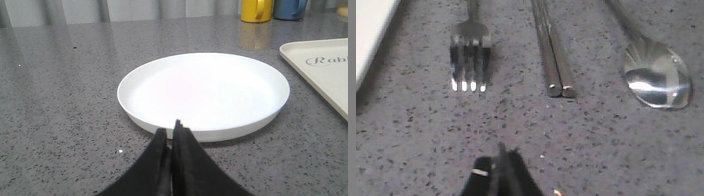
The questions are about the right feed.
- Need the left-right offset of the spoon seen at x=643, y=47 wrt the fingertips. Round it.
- right: 9 cm
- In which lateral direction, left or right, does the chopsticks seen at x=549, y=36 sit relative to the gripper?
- right
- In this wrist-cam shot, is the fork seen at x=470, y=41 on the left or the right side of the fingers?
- left
